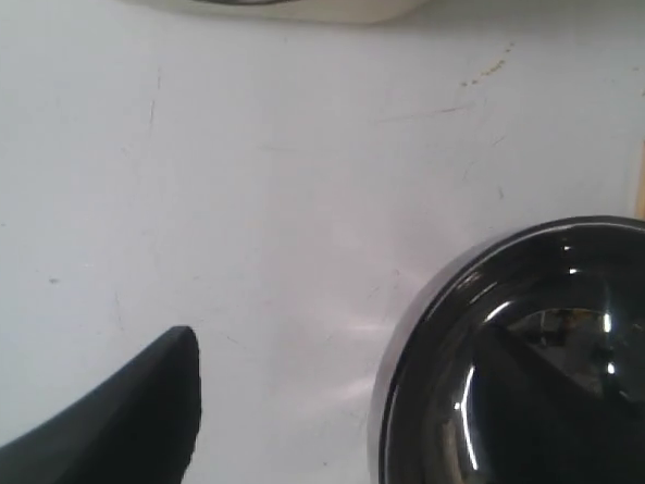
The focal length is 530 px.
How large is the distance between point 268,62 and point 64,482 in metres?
0.17

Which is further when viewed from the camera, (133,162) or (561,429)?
(133,162)

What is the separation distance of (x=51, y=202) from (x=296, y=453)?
12.3 centimetres

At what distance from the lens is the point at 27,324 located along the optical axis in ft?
0.61

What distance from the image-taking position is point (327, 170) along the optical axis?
0.20 m

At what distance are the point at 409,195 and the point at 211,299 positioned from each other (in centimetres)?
8.4

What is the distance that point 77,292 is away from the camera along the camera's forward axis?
0.19 m

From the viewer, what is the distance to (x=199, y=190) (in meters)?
0.20

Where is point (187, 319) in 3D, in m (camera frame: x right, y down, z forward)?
(-0.048, 0.027, 0.193)

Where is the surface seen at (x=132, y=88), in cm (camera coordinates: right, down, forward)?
(-7.0, -5.7, 19.8)

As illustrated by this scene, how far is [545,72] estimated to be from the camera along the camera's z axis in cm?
21.7

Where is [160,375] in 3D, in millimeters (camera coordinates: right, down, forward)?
(-28, 23, 95)

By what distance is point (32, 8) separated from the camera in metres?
0.20

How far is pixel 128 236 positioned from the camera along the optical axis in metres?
0.19

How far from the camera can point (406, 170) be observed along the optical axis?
0.680 feet

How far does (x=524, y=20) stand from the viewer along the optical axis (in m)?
0.22

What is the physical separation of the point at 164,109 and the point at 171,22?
1.31 inches

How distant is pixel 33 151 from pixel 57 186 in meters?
0.01

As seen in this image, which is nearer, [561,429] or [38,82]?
[561,429]

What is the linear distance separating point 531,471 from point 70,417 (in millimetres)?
74

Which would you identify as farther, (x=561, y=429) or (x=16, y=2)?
(x=16, y=2)
